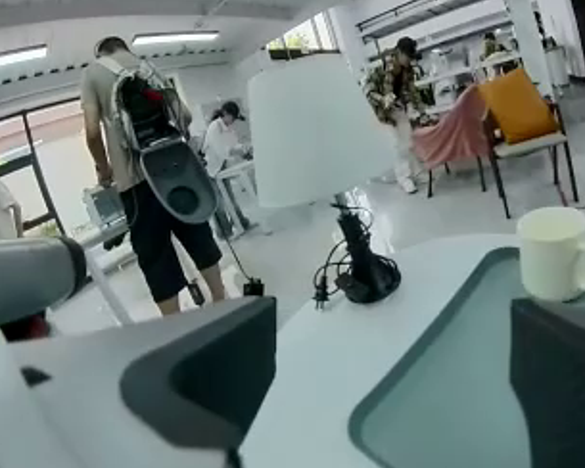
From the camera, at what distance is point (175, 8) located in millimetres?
2859

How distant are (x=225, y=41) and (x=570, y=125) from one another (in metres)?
5.368

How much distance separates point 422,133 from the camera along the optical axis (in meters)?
2.060

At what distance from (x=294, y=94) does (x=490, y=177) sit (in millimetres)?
2409

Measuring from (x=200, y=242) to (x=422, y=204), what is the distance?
1.685 m

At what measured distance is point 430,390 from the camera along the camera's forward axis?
10.58 inches

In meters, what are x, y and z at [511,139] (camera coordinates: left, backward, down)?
(-1.265, -1.314, -0.516)

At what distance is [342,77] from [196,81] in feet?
16.874

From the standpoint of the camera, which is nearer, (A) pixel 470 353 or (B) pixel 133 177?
(A) pixel 470 353

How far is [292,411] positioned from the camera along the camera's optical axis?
33.0 cm

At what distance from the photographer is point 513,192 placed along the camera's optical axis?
5.521ft

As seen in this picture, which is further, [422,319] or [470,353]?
[422,319]

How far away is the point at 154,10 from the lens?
2732mm

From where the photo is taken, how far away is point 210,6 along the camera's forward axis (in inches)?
121.87

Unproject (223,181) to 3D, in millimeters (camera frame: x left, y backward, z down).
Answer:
(784, -3334, -565)

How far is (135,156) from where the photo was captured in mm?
1405

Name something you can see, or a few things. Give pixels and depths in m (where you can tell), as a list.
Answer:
- cup (555, 254): 0.229 m
- backpack (171, 175)
- grey-green tray (442, 421): 0.235 m
- lamp (313, 131): 0.327 m

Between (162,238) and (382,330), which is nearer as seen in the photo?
(382,330)
